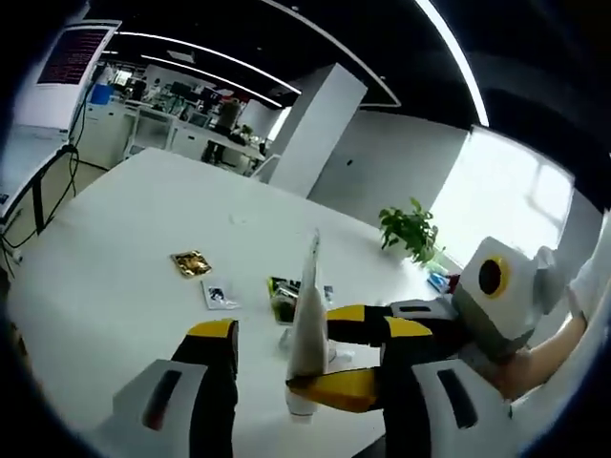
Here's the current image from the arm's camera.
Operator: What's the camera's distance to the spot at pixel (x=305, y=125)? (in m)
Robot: 2.64
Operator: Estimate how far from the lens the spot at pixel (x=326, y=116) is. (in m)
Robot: 2.68
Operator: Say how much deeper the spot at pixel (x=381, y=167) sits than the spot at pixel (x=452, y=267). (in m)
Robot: 1.04
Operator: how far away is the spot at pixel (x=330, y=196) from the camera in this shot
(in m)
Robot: 3.72
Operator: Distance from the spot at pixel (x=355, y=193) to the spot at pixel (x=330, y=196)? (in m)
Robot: 0.57
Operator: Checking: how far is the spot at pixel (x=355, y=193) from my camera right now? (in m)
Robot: 3.29
